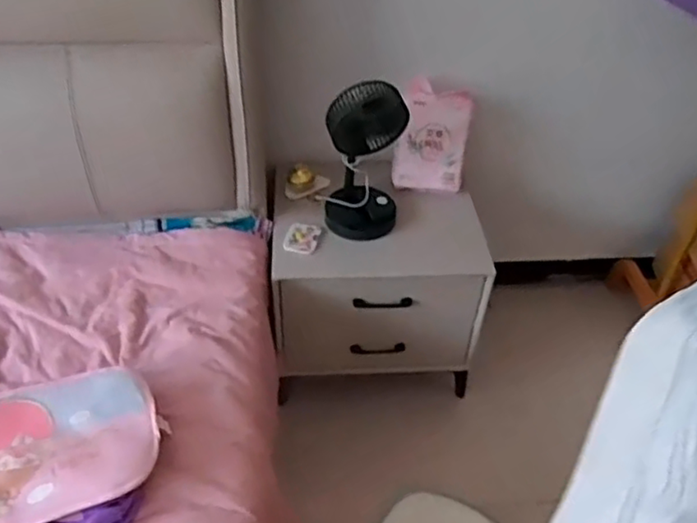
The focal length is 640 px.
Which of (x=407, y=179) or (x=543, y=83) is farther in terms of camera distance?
(x=543, y=83)

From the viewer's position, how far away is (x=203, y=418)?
1044mm

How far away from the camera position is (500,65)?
6.444 feet

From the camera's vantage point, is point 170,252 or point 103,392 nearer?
point 103,392

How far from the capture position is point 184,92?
4.216 ft

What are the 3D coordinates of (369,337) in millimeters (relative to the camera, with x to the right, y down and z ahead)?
(47, 172, 1442)

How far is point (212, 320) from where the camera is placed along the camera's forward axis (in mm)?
1195

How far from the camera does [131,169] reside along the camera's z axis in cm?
129.4

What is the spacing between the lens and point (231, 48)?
114.8cm

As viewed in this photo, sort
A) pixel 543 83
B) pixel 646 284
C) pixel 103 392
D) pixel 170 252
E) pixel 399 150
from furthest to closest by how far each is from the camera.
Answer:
pixel 543 83 > pixel 646 284 > pixel 399 150 > pixel 170 252 > pixel 103 392

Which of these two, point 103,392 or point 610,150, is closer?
point 103,392

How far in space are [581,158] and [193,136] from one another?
1.255 metres

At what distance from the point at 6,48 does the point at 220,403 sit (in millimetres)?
736

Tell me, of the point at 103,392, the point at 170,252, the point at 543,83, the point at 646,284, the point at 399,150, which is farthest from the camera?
the point at 543,83

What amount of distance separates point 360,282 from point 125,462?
59.9cm

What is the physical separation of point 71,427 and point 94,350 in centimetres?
19.3

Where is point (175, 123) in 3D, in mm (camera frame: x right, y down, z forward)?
(-352, -280, 1298)

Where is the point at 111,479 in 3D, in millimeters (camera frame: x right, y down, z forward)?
(-341, 313, 917)

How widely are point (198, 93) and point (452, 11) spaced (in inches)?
38.48

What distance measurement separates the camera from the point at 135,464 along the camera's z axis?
93.7 cm

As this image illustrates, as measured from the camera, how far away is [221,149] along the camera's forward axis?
1.358 meters

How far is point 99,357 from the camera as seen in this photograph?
114.0cm

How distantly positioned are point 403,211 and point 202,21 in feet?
1.886
